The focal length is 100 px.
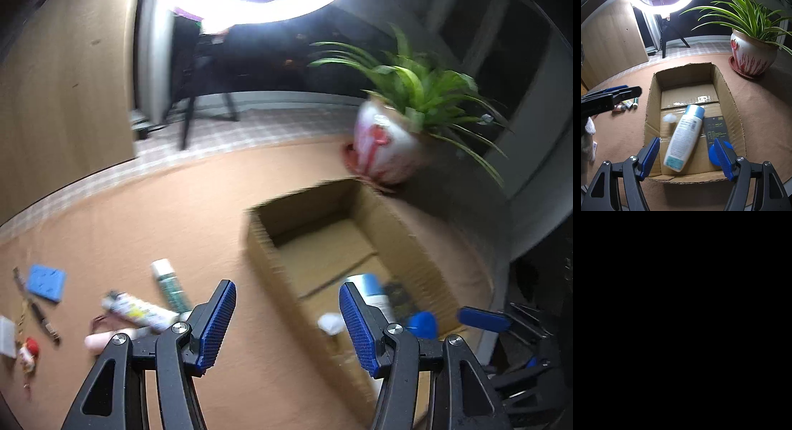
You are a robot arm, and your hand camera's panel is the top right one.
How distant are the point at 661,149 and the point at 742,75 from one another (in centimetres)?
33.6

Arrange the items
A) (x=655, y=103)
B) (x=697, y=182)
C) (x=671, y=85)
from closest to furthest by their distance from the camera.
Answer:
(x=697, y=182), (x=655, y=103), (x=671, y=85)

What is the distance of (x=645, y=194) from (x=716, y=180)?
0.18 metres

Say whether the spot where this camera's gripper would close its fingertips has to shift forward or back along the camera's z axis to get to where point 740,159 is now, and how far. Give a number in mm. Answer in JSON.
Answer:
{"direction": "back", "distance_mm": 59}

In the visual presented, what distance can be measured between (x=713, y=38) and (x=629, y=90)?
1.846 feet

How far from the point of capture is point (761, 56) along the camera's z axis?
189mm

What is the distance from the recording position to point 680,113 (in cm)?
24.9

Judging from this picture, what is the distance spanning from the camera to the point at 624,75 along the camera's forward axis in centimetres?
41.9

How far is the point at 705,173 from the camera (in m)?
0.16

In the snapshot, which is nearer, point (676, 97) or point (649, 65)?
point (676, 97)

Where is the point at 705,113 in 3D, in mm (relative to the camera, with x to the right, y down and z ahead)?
(47, 20, 239)

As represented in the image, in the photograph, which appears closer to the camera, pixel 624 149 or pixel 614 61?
pixel 624 149

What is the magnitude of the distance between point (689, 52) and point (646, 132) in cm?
40.3

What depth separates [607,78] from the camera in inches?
18.25

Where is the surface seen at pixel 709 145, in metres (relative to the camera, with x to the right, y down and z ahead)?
(0.047, 0.082, 0.192)

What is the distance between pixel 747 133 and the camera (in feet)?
0.65

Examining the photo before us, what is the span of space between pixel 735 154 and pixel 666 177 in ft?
0.48

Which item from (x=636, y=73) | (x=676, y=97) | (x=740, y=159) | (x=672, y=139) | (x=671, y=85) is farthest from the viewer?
(x=636, y=73)

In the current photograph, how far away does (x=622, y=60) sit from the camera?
41.1 centimetres

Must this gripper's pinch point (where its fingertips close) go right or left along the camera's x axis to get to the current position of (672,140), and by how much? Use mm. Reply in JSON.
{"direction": "left", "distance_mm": 28}

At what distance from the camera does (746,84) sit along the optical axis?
275 millimetres

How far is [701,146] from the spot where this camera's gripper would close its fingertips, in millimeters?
87

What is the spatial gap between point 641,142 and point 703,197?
20.0cm

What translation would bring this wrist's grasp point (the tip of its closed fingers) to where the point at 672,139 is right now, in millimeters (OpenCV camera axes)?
(-29, 20, 62)

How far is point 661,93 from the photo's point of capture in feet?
0.96

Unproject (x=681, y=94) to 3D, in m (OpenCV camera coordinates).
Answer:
(-0.014, -0.032, 0.280)
